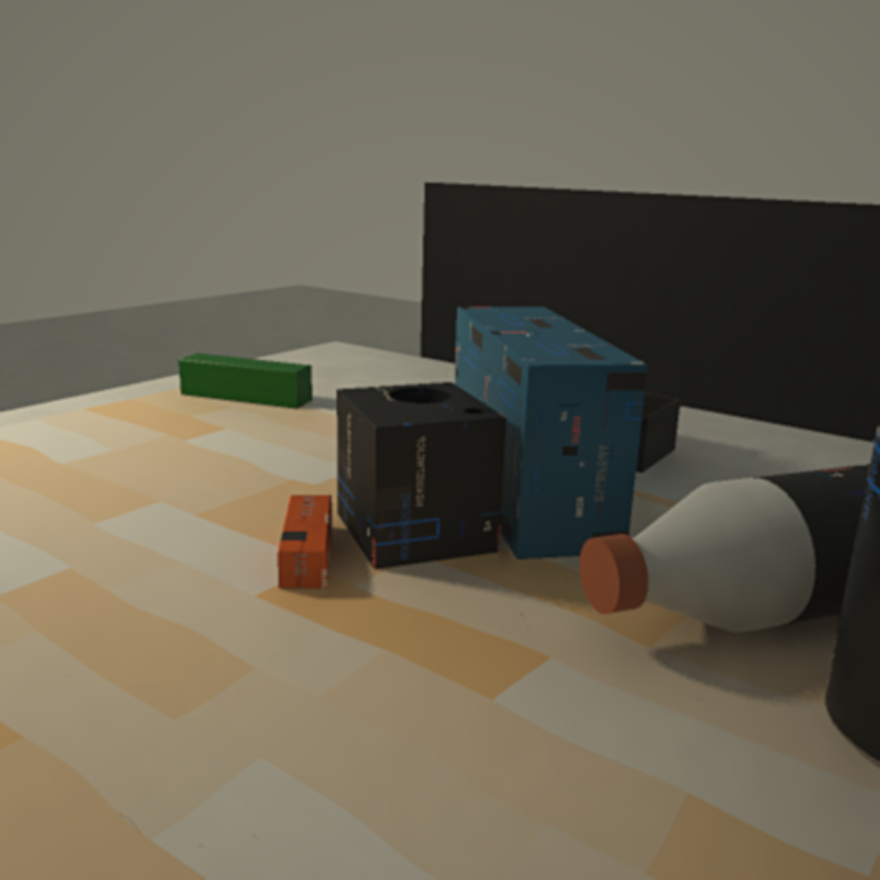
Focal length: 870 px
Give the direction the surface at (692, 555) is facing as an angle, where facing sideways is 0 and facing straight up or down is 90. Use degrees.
~33 deg.
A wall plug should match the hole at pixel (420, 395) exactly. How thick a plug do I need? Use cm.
~3.2cm.
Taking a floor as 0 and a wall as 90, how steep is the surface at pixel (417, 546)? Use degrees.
~90 deg.
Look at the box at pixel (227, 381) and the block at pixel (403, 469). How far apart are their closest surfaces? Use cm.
~20.8cm.
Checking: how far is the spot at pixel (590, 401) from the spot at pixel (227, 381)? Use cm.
~36.1cm.
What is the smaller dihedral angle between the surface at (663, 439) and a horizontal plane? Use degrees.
~90 deg.
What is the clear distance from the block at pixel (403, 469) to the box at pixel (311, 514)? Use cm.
~0.7cm.
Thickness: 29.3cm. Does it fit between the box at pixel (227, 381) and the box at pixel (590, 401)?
No.
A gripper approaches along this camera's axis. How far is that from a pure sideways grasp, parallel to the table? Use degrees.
~18 deg.
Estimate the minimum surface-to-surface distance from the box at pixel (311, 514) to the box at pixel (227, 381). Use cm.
~22.4cm.
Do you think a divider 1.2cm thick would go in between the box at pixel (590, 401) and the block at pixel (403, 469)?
No.
